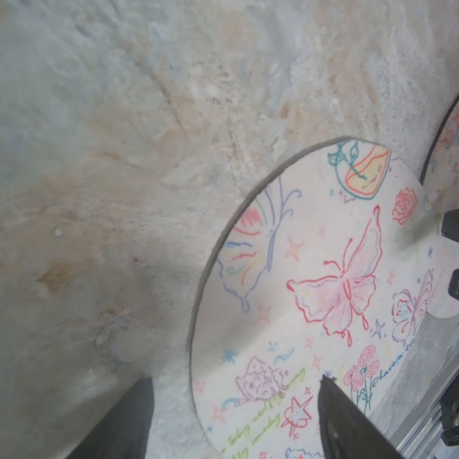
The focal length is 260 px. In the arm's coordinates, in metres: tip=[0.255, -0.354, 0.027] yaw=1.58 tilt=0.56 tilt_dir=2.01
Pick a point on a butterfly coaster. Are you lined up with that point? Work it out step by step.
Butterfly coaster: pixel (317, 286)
Going straight down, the gripper lands at: (225, 360)
Offset right in the image ≈ 0.048 m
Offset up in the image ≈ 0.020 m
Image right, in the arm's axes = (cos(yaw), sin(yaw)) = (cos(1.58), sin(1.58)) = (-0.009, 1.000)
Image up, in the arm's axes = (-sin(yaw), cos(yaw)) = (-1.000, -0.009)
Move = offset right × image right + offset up × image up = 0.048 × (-0.009, 1.000) + 0.020 × (-1.000, -0.009) = (-0.020, 0.048) m
Goal = tip + move = (0.255, -0.354) + (-0.020, 0.048) = (0.235, -0.306) m
Distance to move = √((-0.020)² + 0.048²) = 0.052 m
Lined up (within 0.02 m)? 0.052 ≥ 0.02, so no
